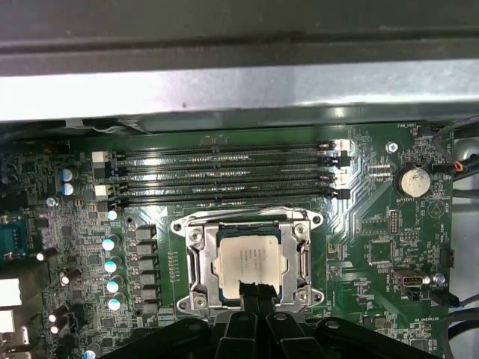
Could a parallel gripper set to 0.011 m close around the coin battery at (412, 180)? no
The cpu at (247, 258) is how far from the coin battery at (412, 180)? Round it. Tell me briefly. 0.12 m or so.
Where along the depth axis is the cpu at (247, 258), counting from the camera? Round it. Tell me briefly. Roughly 0.20 m.
